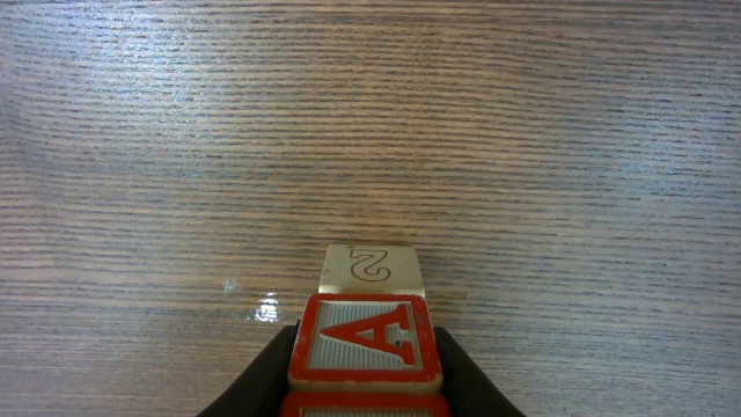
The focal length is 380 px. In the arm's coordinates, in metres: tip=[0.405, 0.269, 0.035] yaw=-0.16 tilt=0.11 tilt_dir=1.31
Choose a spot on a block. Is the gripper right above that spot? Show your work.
Block: pixel (366, 268)
Going straight down, the gripper lands at: (366, 266)
Error right in the image ≈ -0.001 m
Error up in the image ≈ 0.010 m
Image right, in the arm's axes = (cos(yaw), sin(yaw)) = (cos(-0.16), sin(-0.16)) = (0.987, -0.159)
Image up, in the arm's axes = (-sin(yaw), cos(yaw)) = (0.159, 0.987)
Move = error right × image right + error up × image up = -0.001 × (0.987, -0.159) + 0.010 × (0.159, 0.987) = (0.001, 0.010) m
New position = tip + move = (0.405, 0.269) + (0.001, 0.010) = (0.406, 0.279) m
Distance to move = √(0.001² + 0.010²) = 0.010 m
Lined up (within 0.02 m)? 0.010 < 0.02, so yes
